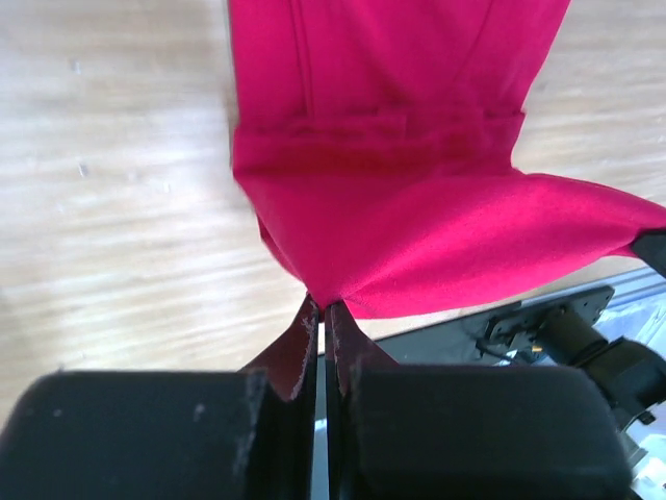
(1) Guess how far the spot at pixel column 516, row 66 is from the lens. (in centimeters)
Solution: 28.4cm
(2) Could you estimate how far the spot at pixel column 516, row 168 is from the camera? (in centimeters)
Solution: 35.2cm
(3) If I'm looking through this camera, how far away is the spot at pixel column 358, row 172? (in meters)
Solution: 0.265m
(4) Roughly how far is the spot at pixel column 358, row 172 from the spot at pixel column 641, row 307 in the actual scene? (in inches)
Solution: 23.2in
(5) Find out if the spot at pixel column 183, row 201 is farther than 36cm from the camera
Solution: no
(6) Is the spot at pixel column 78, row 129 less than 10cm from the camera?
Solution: no
